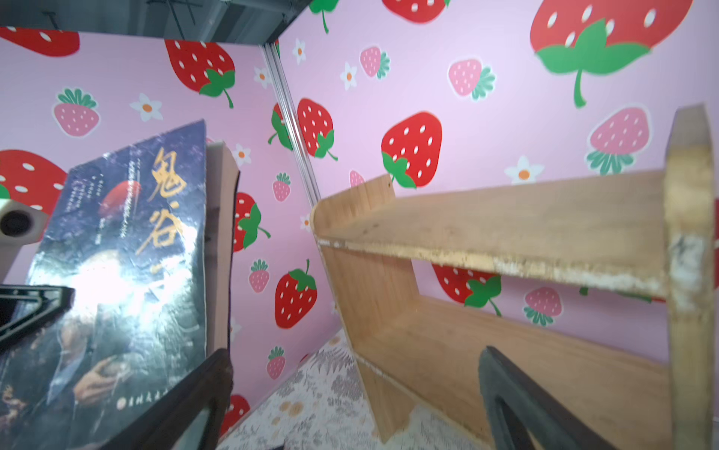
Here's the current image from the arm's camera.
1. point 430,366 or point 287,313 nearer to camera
Point 430,366, it seems.
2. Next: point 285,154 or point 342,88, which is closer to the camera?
The nearer one is point 342,88.
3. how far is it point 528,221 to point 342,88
636 mm or so.
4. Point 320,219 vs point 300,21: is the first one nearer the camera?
Yes
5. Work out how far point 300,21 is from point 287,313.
roughly 852 mm
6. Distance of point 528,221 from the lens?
That's 233 mm.
